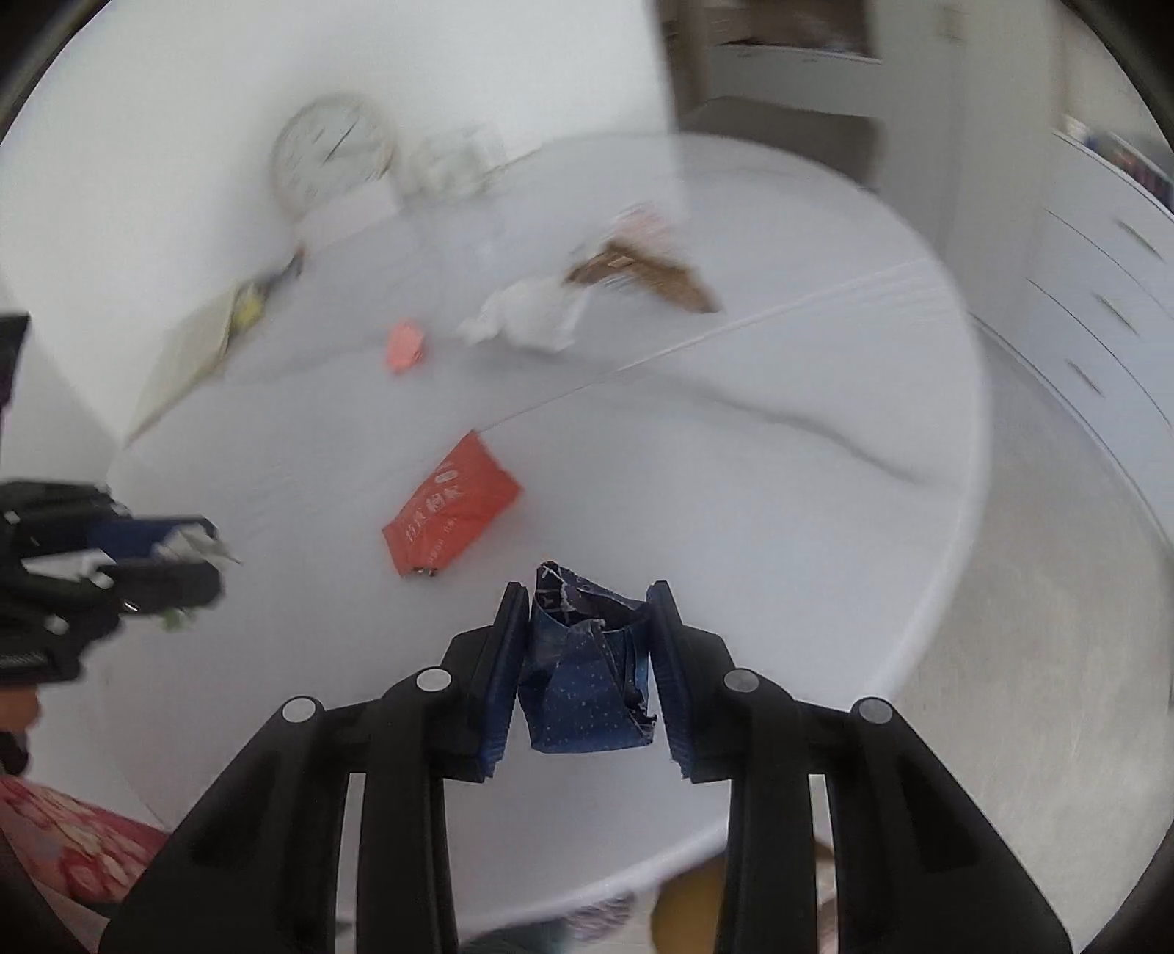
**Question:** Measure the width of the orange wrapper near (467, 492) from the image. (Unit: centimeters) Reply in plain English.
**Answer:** To grasp the orange wrapper near (467, 492), the gripper must open about 4 cm.

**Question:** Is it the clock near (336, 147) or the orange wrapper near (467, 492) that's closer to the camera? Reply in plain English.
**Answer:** Of the clock near (336, 147) and the orange wrapper near (467, 492), nearest the camera position is the orange wrapper.

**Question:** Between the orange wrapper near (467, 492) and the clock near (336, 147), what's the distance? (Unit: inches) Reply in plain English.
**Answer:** From the orange wrapper near (467, 492) to the clock near (336, 147) it is 33 in.

